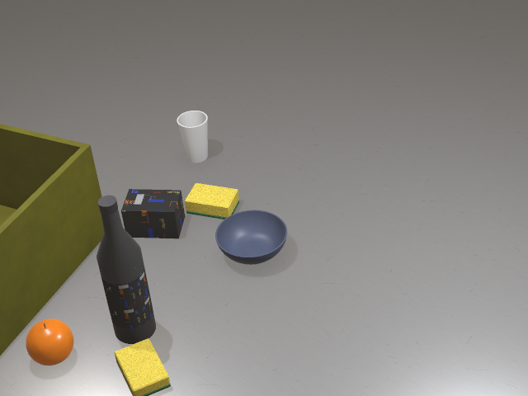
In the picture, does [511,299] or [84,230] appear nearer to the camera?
[511,299]

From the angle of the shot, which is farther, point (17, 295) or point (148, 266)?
point (148, 266)

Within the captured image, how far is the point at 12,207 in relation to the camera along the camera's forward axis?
1935mm

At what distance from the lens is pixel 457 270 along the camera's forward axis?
1.706 meters

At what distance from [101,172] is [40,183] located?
205 mm

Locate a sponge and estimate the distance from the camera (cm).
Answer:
[142,369], 152.6 cm

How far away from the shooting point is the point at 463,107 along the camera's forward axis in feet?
7.015

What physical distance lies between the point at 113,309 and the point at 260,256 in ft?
0.989

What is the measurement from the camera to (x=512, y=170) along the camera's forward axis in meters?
1.936

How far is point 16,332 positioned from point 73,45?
1098mm

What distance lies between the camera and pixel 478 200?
186.3 cm

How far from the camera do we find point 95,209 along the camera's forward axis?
5.879 ft

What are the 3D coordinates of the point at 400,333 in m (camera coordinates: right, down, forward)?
(0.243, 0.241, 1.589)

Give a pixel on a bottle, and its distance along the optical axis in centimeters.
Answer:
(124, 278), 150.9 centimeters

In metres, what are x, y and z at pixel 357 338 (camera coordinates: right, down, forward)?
(0.166, 0.250, 1.586)

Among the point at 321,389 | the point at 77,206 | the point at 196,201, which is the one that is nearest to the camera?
the point at 321,389

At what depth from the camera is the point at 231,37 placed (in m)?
2.482

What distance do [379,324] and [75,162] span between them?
642 mm

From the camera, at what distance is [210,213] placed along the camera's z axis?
186.7 centimetres
